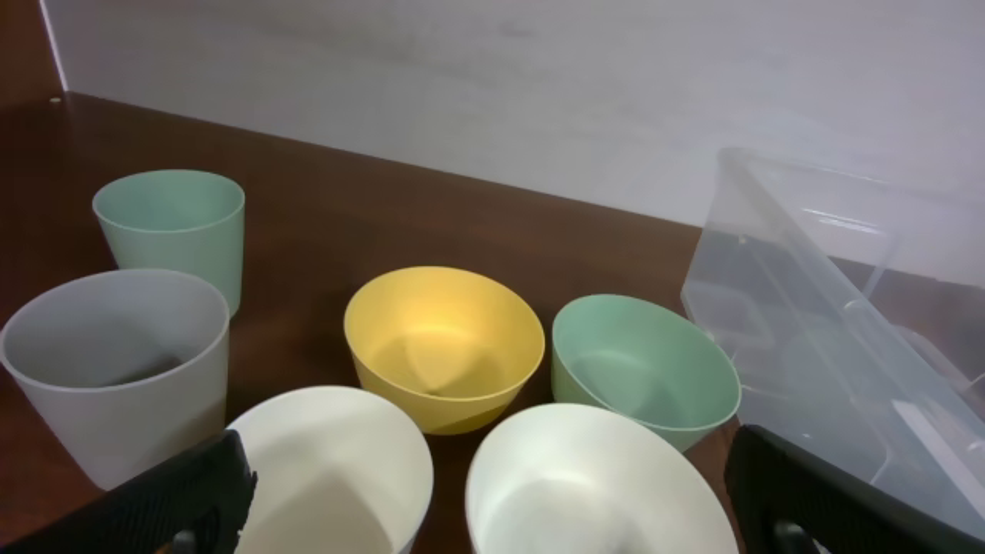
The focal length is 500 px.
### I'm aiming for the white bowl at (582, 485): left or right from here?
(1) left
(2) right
(2)

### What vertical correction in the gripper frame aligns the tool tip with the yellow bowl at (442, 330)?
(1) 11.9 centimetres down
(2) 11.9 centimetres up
(1)

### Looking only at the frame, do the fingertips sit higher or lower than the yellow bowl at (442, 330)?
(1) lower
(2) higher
(1)

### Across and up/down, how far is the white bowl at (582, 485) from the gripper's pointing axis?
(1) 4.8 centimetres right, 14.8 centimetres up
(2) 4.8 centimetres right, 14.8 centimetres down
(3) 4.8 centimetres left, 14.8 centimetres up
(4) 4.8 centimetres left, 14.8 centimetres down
(2)

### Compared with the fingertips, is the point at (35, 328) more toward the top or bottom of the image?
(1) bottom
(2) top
(2)

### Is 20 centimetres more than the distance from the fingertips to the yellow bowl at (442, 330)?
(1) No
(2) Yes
(1)

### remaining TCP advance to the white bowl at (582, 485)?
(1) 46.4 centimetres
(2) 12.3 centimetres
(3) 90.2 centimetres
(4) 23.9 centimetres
(2)

